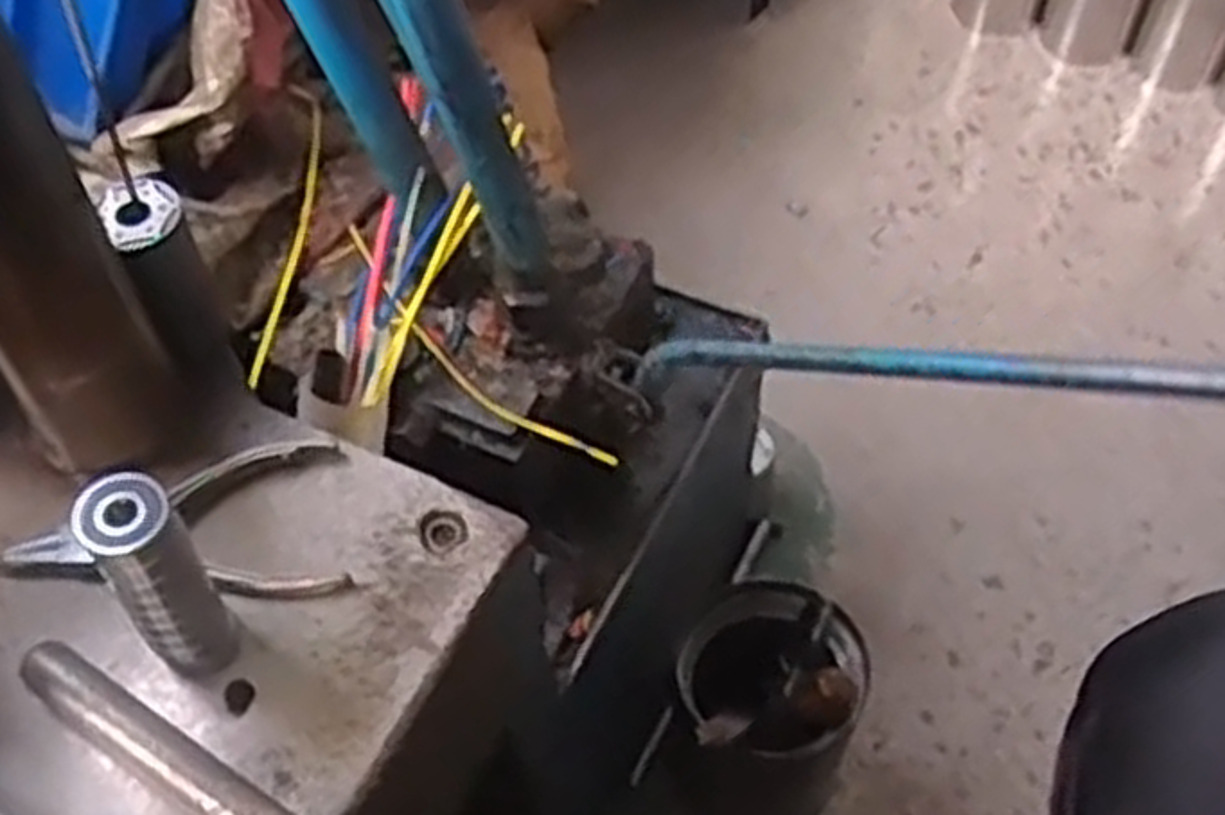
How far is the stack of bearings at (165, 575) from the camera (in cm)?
47.5
